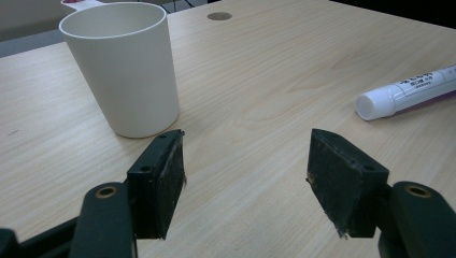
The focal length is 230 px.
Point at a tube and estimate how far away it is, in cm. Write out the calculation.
Pixel: (402, 94)
Edge pixels: (403, 80), (412, 106)
Size in the image = √((412 − 403)² + (106 − 80)²) = 28 px
Actual size ≈ 2.7 cm
Distance from the camera = focal length × actual size / size in the image = 230 × 2.7 / 28 = 22.2 cm
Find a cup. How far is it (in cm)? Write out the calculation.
Pixel: (133, 103)
Edge pixels: (82, 72), (172, 59)
Size in the image = √((172 − 82)² + (72 − 59)²) = 91 px
Actual size ≈ 6.7 cm
Distance from the camera = focal length × actual size / size in the image = 230 × 6.7 / 91 = 16.9 cm
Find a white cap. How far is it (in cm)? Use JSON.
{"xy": [374, 101], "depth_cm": 21.8}
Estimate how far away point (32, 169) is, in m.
0.193
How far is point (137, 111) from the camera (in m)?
0.193
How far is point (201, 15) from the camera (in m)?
0.466
